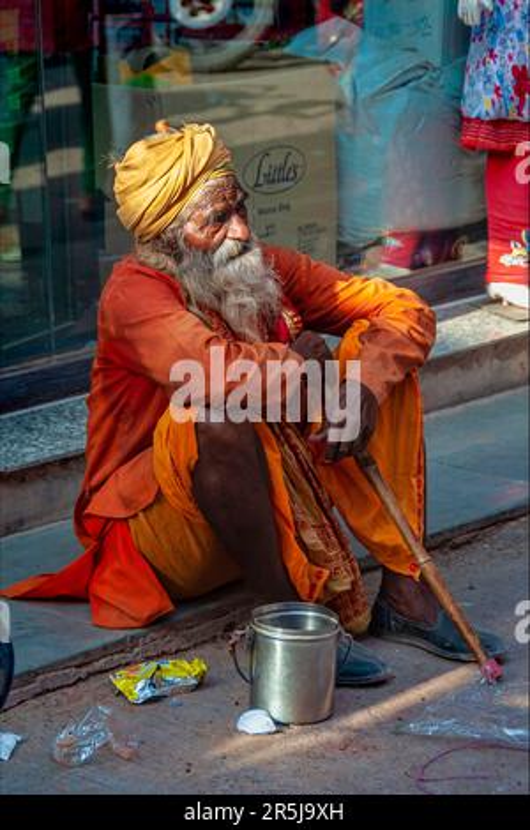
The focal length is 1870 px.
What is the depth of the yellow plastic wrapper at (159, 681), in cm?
453.1
